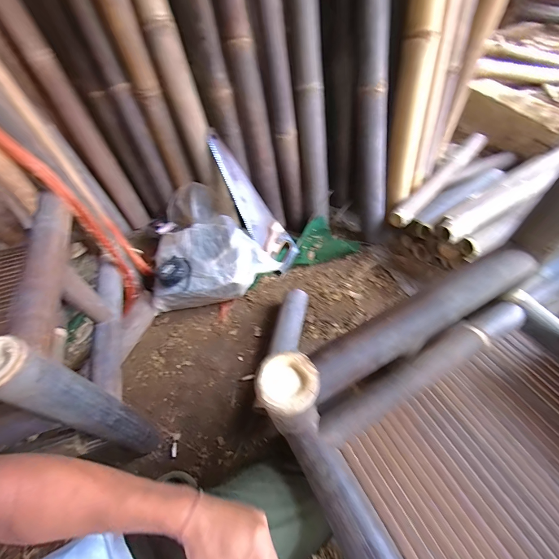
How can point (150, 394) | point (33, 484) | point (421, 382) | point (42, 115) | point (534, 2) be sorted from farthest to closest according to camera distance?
1. point (534, 2)
2. point (42, 115)
3. point (150, 394)
4. point (421, 382)
5. point (33, 484)

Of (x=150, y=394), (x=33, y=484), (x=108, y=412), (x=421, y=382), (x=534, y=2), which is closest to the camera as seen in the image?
(x=33, y=484)

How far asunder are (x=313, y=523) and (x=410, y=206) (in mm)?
913

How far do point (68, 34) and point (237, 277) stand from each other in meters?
0.80

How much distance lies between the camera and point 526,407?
1.499 ft

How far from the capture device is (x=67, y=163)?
0.94 meters

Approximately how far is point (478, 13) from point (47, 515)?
4.495 feet

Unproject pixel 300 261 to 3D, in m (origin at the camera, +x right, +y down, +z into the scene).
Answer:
(0.073, -0.064, 1.050)

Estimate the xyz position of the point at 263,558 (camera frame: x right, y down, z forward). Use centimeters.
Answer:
(-1.6, 27.9, 30.0)

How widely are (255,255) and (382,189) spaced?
1.517 ft

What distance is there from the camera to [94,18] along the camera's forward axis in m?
0.77

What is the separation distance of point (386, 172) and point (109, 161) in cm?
95.5

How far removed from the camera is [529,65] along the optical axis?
1422 mm

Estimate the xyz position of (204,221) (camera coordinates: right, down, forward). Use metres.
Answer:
(-0.265, -0.205, 1.057)

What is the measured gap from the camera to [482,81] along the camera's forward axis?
1.26 meters

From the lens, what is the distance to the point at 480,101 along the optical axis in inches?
46.83

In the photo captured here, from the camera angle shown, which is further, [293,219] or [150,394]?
[293,219]

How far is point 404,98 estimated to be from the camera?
0.84 meters

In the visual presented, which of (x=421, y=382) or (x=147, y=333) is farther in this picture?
(x=147, y=333)

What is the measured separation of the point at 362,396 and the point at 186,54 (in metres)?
0.94

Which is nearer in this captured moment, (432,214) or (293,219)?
(432,214)

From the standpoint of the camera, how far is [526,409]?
17.89 inches

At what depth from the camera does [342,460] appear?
1.409 feet
